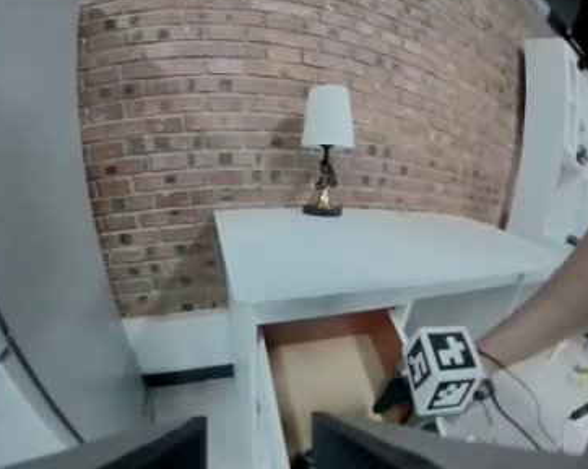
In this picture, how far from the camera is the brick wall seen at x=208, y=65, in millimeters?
Close to 648 millimeters.

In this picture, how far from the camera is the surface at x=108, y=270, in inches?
About 25.9 inches from the camera.

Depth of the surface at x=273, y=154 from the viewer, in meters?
Roughly 0.774 meters.

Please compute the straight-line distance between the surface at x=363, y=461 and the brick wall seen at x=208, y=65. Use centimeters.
That's roughly 85.8 centimeters.

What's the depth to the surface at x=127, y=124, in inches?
Roughly 23.6 inches.

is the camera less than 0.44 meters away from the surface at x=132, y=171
nope

